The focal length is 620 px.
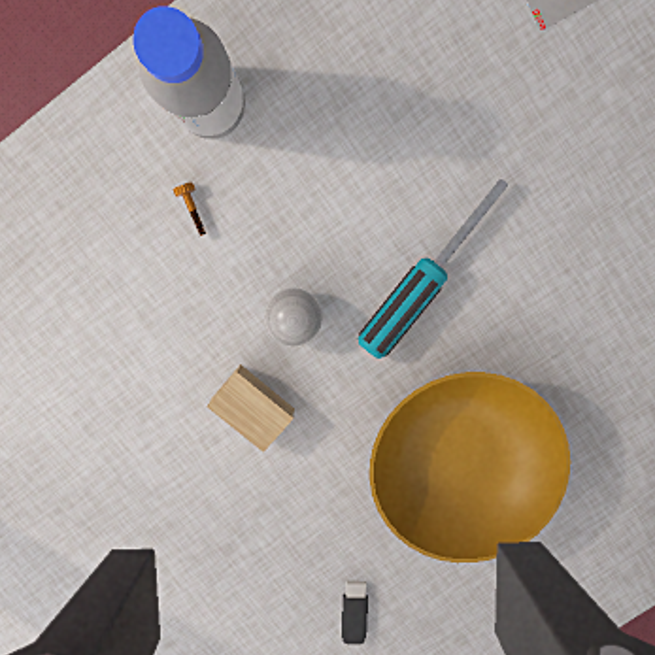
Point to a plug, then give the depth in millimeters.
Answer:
[353, 612], 473 millimeters

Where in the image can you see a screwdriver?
(418, 289)

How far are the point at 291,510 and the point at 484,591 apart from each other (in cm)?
16.6

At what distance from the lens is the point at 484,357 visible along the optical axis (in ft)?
1.498

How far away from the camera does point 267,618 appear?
48.2 cm

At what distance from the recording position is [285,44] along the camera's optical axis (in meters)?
0.421

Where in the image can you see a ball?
(293,316)

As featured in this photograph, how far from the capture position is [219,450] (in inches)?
18.12

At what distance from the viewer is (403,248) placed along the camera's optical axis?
44.3 centimetres

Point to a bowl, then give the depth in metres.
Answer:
(469, 467), 0.464 metres

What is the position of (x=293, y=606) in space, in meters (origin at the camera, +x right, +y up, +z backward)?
(-0.026, -0.220, -0.481)

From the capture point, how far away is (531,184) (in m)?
0.440

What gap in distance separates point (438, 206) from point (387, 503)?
21.2 centimetres

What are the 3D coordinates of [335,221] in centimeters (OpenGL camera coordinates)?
(0.5, 7.3, -43.9)

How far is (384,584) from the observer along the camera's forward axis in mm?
481

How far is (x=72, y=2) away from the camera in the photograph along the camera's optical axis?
110.1cm

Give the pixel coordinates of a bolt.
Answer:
(189, 204)

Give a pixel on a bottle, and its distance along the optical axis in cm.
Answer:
(187, 72), 29.8 cm
